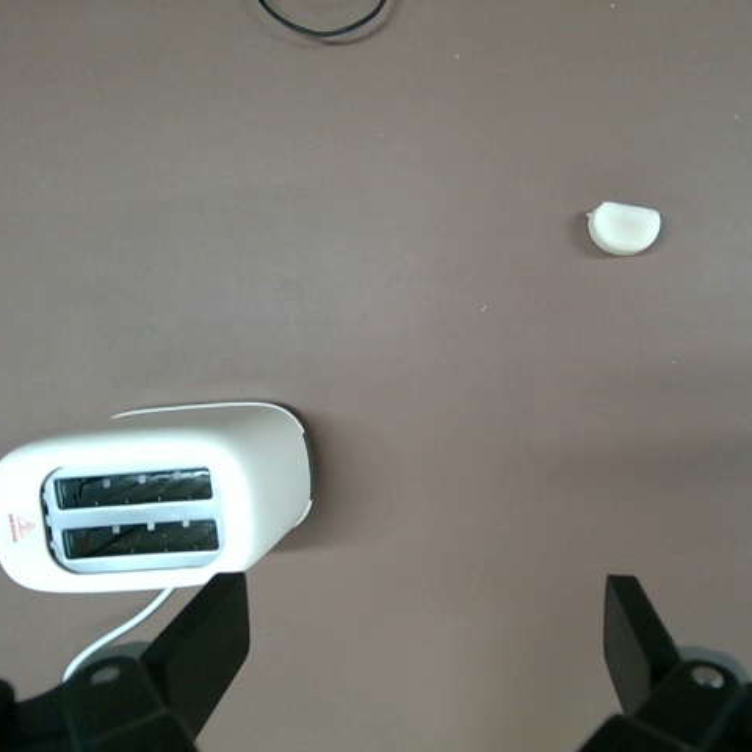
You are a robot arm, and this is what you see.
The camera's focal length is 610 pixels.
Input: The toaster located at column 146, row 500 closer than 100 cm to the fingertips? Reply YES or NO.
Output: YES
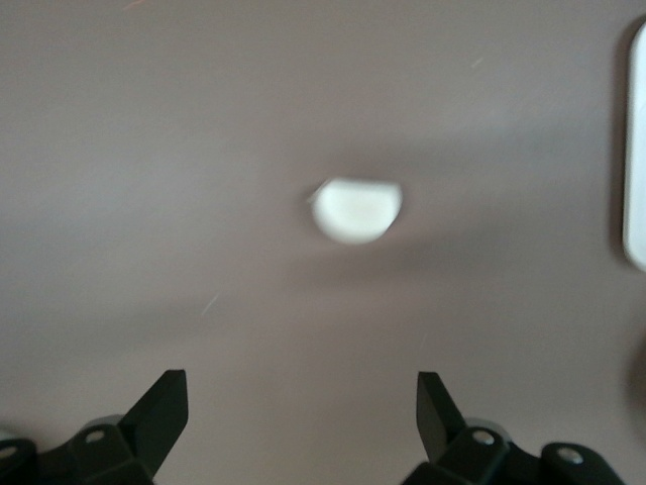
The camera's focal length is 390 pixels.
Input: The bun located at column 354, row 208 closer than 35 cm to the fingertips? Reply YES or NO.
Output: YES
